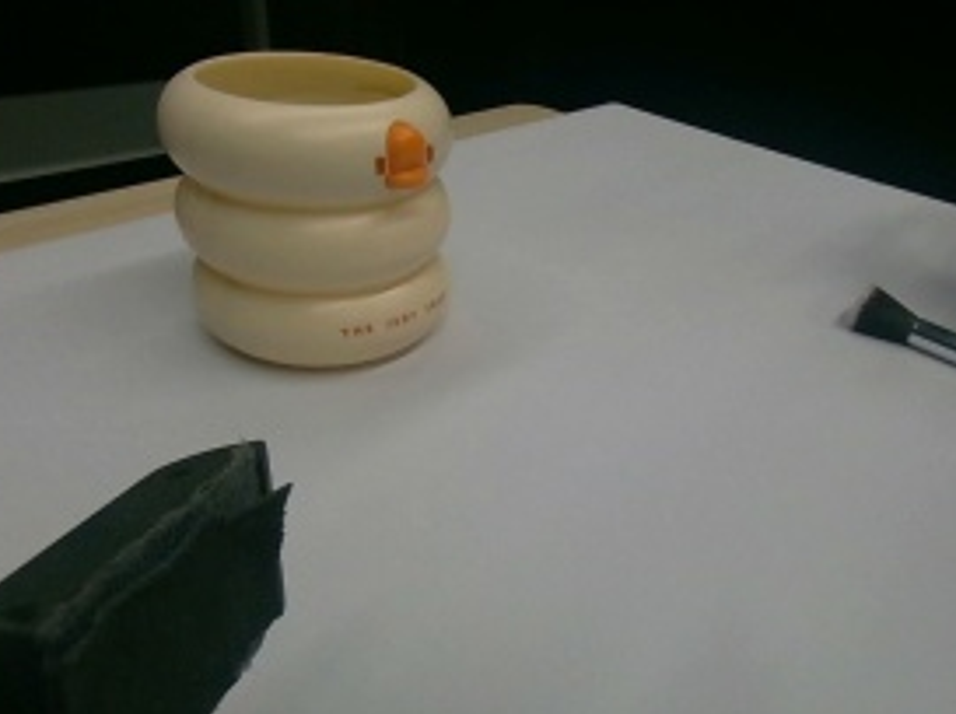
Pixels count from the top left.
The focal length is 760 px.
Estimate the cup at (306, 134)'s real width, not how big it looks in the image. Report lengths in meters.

Around 0.098 meters, I'd say.

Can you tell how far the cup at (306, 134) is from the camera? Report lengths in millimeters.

247 millimeters from the camera.

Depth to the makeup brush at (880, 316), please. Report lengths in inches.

Roughly 14.9 inches.

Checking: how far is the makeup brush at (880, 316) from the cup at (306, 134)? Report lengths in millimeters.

It's about 277 millimeters.

